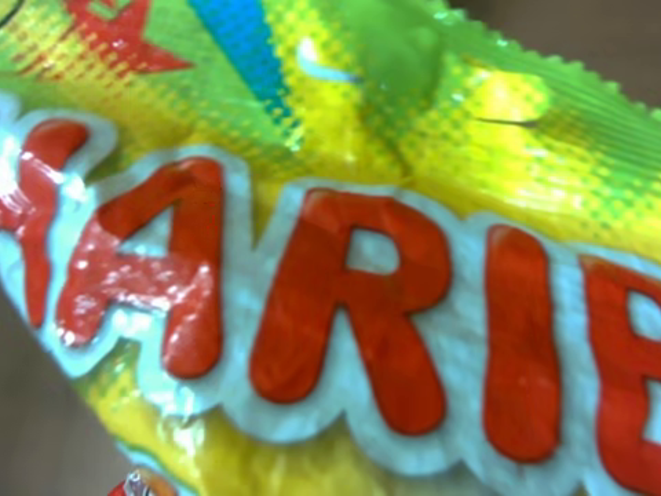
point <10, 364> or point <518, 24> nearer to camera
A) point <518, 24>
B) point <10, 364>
A)
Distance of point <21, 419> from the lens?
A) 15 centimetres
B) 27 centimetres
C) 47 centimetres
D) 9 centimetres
B)
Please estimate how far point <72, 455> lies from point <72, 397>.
3 centimetres
